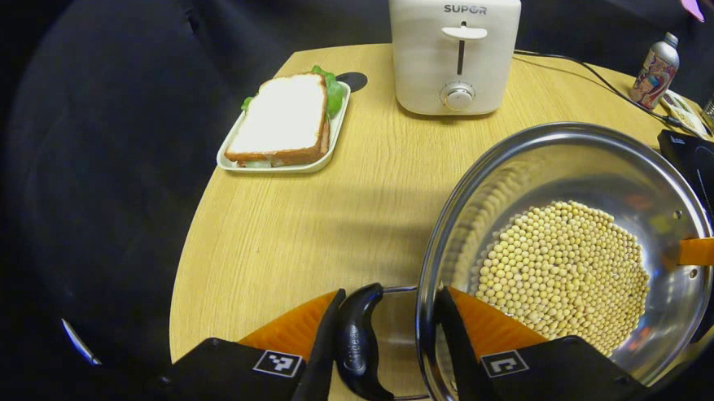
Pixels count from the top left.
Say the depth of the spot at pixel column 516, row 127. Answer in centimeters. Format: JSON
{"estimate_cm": 22.9}
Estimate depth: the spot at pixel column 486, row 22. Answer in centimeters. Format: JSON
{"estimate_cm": 13.7}
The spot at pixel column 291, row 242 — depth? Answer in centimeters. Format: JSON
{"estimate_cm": 20.3}
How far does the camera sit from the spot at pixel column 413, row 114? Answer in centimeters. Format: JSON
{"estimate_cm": 25.8}
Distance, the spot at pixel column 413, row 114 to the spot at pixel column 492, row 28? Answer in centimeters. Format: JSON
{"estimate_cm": 13.4}
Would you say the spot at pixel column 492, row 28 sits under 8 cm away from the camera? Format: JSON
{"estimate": false}
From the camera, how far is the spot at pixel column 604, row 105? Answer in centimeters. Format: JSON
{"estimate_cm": 22.4}
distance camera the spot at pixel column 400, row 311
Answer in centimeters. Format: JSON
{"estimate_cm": 16.1}
